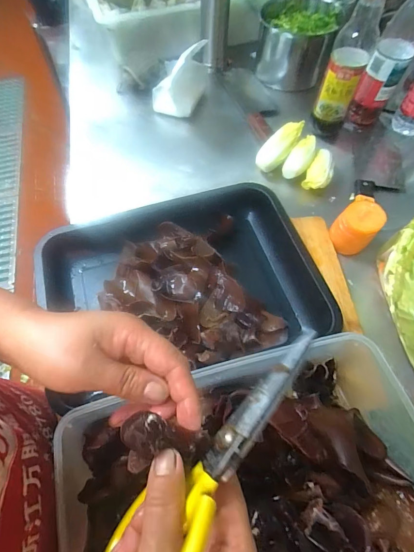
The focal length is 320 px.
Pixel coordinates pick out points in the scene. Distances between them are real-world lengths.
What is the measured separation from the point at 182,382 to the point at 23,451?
0.143m

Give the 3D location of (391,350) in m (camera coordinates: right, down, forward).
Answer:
(0.238, 0.099, 0.435)

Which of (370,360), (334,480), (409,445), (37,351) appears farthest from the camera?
(370,360)

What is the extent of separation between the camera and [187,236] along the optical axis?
0.463m

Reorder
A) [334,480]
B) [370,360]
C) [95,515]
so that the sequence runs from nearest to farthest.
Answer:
[95,515], [334,480], [370,360]

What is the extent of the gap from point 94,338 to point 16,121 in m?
2.160

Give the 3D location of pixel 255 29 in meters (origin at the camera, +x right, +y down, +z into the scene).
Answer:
(0.116, -0.615, 0.836)

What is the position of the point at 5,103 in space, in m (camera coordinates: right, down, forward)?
(-1.224, -1.040, 1.865)

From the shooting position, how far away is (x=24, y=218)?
1744 mm

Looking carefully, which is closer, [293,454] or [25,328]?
[25,328]

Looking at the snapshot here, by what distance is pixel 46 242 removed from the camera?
0.437m

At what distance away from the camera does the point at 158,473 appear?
0.600 ft

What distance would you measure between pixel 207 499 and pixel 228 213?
0.376 m

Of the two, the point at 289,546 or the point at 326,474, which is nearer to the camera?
the point at 289,546

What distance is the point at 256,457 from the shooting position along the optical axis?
13.53 inches

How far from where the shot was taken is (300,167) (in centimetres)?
58.5

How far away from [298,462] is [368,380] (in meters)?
0.138

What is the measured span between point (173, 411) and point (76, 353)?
7.5 cm

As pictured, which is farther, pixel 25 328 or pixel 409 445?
pixel 409 445

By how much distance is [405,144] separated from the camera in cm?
72.7

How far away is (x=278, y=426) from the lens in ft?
1.085

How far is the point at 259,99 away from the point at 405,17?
0.930 feet

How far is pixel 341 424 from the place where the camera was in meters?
0.315
